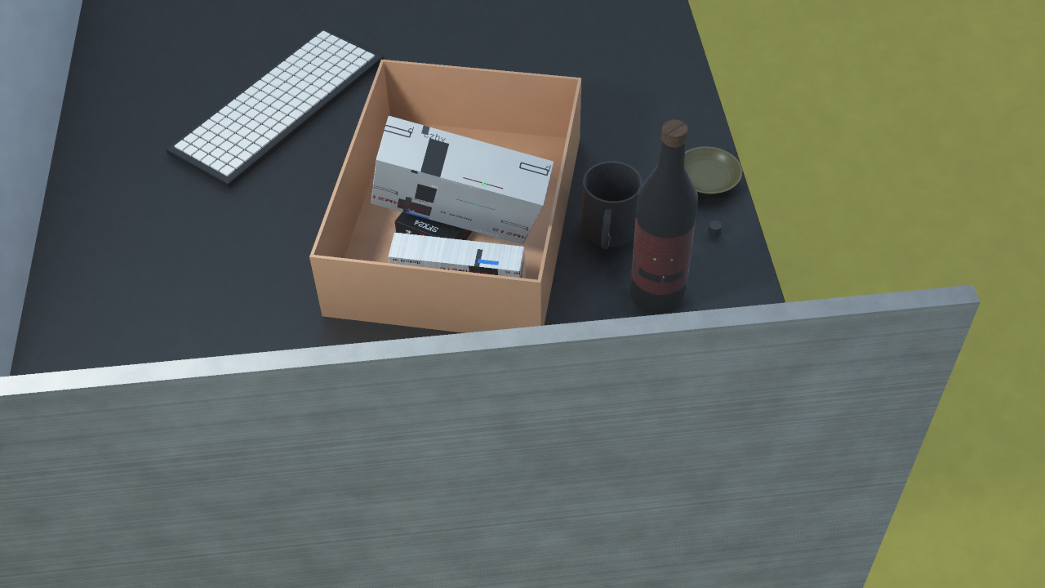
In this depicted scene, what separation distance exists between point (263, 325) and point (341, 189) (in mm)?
212

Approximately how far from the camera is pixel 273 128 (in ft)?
6.294

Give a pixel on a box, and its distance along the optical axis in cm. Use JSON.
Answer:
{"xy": [459, 180], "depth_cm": 154.1}

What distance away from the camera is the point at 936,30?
10.807 feet

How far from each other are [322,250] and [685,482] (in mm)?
616

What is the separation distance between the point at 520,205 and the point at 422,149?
14.1 centimetres

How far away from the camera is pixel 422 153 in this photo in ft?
5.062

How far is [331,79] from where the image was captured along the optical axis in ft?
6.548

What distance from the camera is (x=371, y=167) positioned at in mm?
1860

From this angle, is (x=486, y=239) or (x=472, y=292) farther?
(x=486, y=239)

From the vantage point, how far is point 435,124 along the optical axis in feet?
6.357

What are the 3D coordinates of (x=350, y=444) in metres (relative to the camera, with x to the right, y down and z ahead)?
(-0.160, 0.140, 1.164)

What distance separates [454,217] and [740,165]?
457 millimetres

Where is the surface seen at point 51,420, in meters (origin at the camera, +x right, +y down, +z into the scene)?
(-0.409, 0.110, 1.087)

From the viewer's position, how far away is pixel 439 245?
1.633 m

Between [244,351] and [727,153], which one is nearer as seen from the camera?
[244,351]

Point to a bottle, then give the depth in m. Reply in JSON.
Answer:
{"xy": [664, 228], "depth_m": 1.563}

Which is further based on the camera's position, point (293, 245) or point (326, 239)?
point (293, 245)

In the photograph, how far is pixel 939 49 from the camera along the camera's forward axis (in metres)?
3.244
